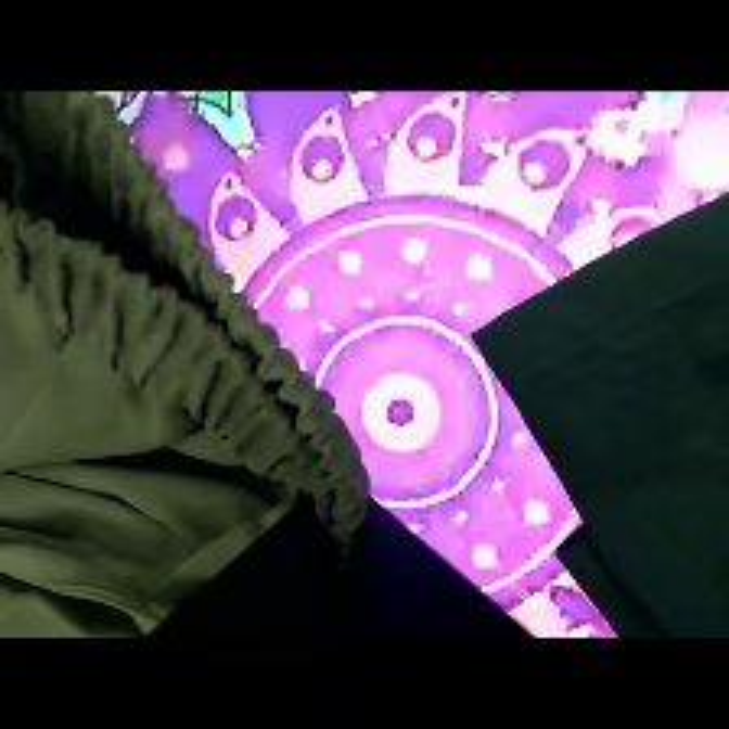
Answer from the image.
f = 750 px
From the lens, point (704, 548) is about 0.22 m away.
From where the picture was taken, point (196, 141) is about 0.27 m away.
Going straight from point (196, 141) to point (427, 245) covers 0.09 m.
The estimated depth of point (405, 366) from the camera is 0.25 m.
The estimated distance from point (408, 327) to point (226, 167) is 0.09 m.
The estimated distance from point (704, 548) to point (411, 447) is 0.09 m.
